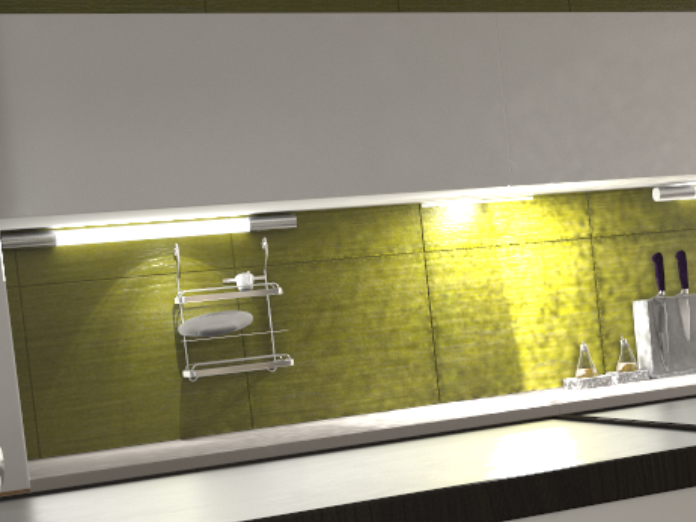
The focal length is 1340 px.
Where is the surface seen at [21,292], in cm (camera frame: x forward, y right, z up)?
(327, -77, -8)

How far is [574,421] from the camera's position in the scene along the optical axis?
7.56 feet

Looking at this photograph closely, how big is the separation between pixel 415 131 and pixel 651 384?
3.05 ft

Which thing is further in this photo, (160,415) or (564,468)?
(160,415)

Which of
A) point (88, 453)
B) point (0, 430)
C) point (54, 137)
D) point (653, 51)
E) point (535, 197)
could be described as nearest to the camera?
point (0, 430)

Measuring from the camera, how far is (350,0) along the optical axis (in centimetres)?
359

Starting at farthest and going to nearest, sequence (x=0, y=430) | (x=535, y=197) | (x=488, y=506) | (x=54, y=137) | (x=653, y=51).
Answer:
(x=535, y=197), (x=653, y=51), (x=54, y=137), (x=0, y=430), (x=488, y=506)

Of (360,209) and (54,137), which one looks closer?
(54,137)

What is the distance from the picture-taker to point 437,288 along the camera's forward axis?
143 inches

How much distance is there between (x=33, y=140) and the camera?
9.76 ft

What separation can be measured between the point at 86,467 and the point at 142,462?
13 centimetres

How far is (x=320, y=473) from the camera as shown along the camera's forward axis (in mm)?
1977

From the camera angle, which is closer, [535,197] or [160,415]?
[160,415]

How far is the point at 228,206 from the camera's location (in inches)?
125

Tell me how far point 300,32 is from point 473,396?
110 centimetres

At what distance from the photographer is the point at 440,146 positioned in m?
3.29

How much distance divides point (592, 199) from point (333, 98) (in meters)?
0.96

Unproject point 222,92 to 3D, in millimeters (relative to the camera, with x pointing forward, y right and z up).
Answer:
(3117, -280, 379)

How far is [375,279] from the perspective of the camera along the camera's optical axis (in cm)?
356

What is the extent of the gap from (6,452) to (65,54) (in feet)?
2.84

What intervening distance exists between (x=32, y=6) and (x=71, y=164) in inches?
21.1

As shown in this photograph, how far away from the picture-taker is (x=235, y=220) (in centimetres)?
342

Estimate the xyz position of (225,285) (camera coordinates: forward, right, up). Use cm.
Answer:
(343, -31, -6)
